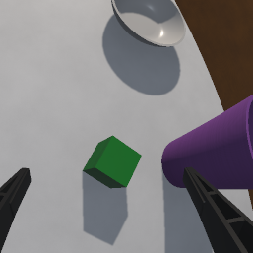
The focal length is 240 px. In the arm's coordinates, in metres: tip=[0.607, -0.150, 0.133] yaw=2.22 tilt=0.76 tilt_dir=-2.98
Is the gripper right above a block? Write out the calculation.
Block: at (112, 162)
Going straight down, the gripper lands at: (69, 182)
Error right in the picture ≈ 0.026 m
Error up in the picture ≈ 0.015 m
Picture right, in the arm's axes = (cos(yaw), sin(yaw)) = (cos(2.22), sin(2.22)) = (-0.605, 0.797)
Picture up, in the arm's axes = (-sin(yaw), cos(yaw)) = (-0.797, -0.605)
Move = error right * picture right + error up * picture up = 0.026 * (-0.605, 0.797) + 0.015 * (-0.797, -0.605) = (-0.028, 0.012) m
New position = tip + move = (0.607, -0.150) + (-0.028, 0.012) = (0.579, -0.138) m
Length of the move = sqrt((-0.028)^2 + 0.012^2) = 0.030 m
Lined up (within 0.02 m)? 0.030 >= 0.02, so no
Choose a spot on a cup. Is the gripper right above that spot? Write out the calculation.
Cup: at (232, 150)
Going straight down, the gripper lands at: (69, 182)
Error right in the picture ≈ 0.089 m
Error up in the picture ≈ 0.014 m
Picture right, in the arm's axes = (cos(yaw), sin(yaw)) = (cos(2.22), sin(2.22)) = (-0.605, 0.797)
Picture up, in the arm's axes = (-sin(yaw), cos(yaw)) = (-0.797, -0.605)
Move = error right * picture right + error up * picture up = 0.089 * (-0.605, 0.797) + 0.014 * (-0.797, -0.605) = (-0.065, 0.062) m
New position = tip + move = (0.607, -0.150) + (-0.065, 0.062) = (0.542, -0.088) m
Length of the move = sqrt((-0.065)^2 + 0.062^2) = 0.090 m
Lined up (within 0.02 m)? 0.090 >= 0.02, so no
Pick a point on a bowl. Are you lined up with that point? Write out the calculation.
Bowl: at (148, 13)
Going straight down, the gripper lands at: (69, 182)
Error right in the picture ≈ 0.098 m
Error up in the picture ≈ 0.220 m
Picture right, in the arm's axes = (cos(yaw), sin(yaw)) = (cos(2.22), sin(2.22)) = (-0.605, 0.797)
Picture up, in the arm's axes = (-sin(yaw), cos(yaw)) = (-0.797, -0.605)
Move = error right * picture right + error up * picture up = 0.098 * (-0.605, 0.797) + 0.220 * (-0.797, -0.605) = (-0.235, -0.055) m
New position = tip + move = (0.607, -0.150) + (-0.235, -0.055) = (0.372, -0.205) m
Length of the move = sqrt((-0.235)^2 + (-0.055)^2) = 0.241 m
Lined up (within 0.02 m)? 0.241 >= 0.02, so no
